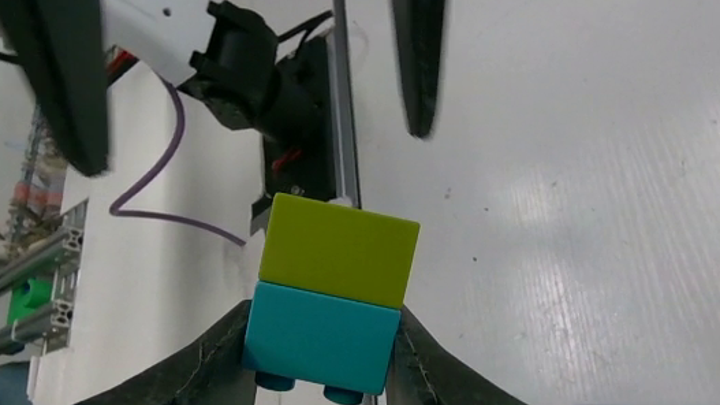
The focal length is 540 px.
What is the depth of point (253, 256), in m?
0.558
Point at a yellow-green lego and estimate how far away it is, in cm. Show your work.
Location: (325, 248)
Edges: (268, 236), (410, 266)
Span in pixels = sqrt((410 - 268)**2 + (266 - 236)**2) = 145 px
Physical span ~ 3.0 cm
Distance from the camera = focal length * physical span / span in pixels = 540 * 3.0 / 145 = 11.2 cm
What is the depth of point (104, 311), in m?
0.727
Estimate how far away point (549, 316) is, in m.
0.349
